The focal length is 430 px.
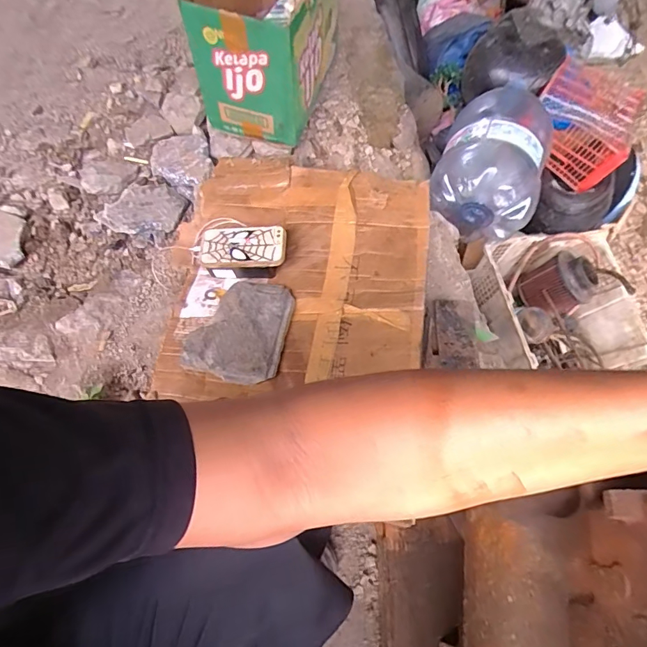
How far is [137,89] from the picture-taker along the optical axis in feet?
3.294

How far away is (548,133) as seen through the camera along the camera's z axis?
1019 millimetres

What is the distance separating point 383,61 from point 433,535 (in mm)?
1132

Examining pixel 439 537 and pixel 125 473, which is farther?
pixel 439 537

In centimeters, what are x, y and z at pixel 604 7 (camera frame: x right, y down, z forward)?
(100.4, -112.7, 154.3)

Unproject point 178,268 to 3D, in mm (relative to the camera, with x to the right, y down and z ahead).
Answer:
(-283, -108, 845)

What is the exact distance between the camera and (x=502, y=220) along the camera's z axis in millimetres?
984

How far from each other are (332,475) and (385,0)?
1621mm

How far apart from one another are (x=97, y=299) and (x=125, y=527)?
2.227 ft

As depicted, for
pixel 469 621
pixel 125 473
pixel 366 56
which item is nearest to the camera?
pixel 125 473

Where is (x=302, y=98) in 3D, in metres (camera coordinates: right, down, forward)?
(-0.042, -0.445, 0.853)

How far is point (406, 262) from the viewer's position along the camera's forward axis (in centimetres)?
79.2

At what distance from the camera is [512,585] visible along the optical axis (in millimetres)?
445

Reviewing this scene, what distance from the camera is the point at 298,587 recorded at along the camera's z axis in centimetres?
30.5

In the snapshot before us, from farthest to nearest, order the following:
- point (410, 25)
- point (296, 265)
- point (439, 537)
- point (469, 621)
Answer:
1. point (410, 25)
2. point (296, 265)
3. point (439, 537)
4. point (469, 621)

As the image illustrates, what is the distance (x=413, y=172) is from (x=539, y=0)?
27.09 inches

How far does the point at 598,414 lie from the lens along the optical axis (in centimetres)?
23.2

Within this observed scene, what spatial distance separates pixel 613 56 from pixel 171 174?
6.526ft

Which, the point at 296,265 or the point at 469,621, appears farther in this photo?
the point at 296,265

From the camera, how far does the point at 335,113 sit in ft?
3.505

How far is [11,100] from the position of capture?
0.909 meters

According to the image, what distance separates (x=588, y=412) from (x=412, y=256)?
1.931 ft

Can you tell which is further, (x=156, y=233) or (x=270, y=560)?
(x=156, y=233)
